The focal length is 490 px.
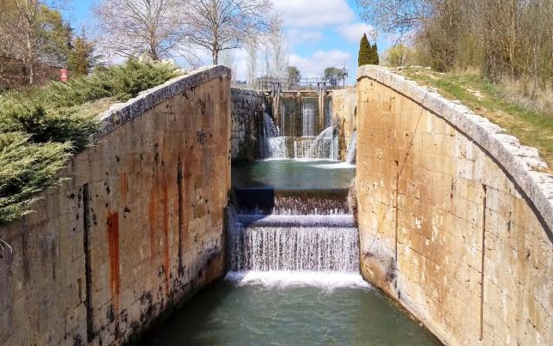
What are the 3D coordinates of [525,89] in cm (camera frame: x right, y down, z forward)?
(527, -176, 1020)

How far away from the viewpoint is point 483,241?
6.56 metres

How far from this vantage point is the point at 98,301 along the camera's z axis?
6869 mm

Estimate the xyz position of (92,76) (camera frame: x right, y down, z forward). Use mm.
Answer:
(-3482, -1820, 9384)

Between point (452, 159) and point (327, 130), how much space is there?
614 inches

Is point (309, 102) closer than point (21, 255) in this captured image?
No

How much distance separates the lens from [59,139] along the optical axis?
596cm

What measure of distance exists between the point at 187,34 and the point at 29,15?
8.92 meters

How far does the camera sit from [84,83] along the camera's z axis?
917 centimetres

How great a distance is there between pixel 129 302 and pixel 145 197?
1.72 m

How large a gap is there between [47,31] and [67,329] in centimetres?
1695

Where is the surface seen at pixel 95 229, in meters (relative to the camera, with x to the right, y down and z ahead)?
(-2.49, 0.78, 6.83)

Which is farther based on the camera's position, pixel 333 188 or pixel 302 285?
pixel 333 188

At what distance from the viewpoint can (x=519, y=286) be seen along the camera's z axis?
5573mm

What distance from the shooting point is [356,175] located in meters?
12.1

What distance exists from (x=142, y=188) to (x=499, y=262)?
18.2 ft

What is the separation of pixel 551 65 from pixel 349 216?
5.60m

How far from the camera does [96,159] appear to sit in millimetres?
6847

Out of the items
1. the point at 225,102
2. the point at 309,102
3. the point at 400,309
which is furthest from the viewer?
the point at 309,102

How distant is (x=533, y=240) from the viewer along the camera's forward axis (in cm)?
523

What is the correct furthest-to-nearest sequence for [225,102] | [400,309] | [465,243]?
[225,102], [400,309], [465,243]

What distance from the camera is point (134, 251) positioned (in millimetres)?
7922

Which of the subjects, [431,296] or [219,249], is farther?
[219,249]
